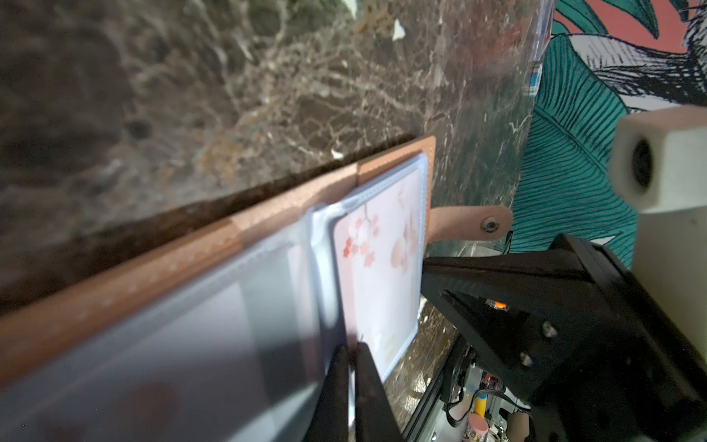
Please tell me the depth of the credit cards at column 383, row 267 as seen from the camera.
Answer: Estimated at 4.0 inches.
From the camera's point of view, how much farther is the spot at column 343, row 29 than the spot at column 114, row 189?
Answer: 1.2 inches more distance.
Checking: how far is the spot at column 550, row 313 from my camera right now?
Answer: 4.6 inches, roughly.
camera distance: the tan card holder at column 190, row 259 less than the spot at column 488, row 321? Return a boolean.
Answer: true
which one closer to camera, the spot at column 278, row 200 or the spot at column 520, row 379?
Answer: That's the spot at column 278, row 200.
What's the straight distance from the spot at column 114, row 189 over to the credit cards at column 383, row 267?
Answer: Somewhere around 3.2 inches.
distance from the spot at column 550, row 313 to the tan card holder at column 190, row 259?
Answer: ~5.5 inches
From the camera, how far is the spot at column 357, row 17?
Answer: Its depth is about 2.9 inches.
